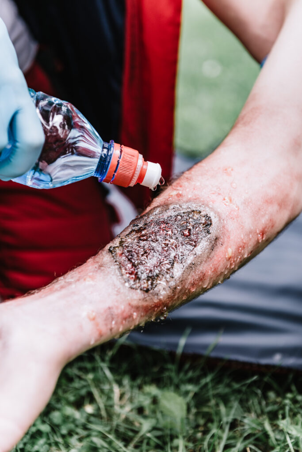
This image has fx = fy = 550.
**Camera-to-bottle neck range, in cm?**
41.5 centimeters

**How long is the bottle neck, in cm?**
3.2 centimeters

